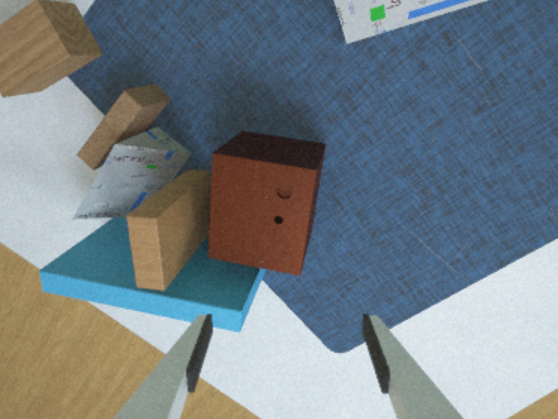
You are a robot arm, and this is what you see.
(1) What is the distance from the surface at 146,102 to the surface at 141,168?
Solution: 5.6 centimetres
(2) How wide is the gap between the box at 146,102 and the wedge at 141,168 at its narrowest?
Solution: 0.6 centimetres
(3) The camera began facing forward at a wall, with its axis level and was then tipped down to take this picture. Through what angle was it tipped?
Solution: 65°
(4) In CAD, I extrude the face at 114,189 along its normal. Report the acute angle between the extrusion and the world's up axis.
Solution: 62°
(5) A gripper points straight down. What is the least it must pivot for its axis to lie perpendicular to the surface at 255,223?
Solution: 0°
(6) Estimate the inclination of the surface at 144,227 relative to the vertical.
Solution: 90°
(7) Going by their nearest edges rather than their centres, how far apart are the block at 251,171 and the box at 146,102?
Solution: 6.7 centimetres
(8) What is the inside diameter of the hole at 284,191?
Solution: 1.1 centimetres
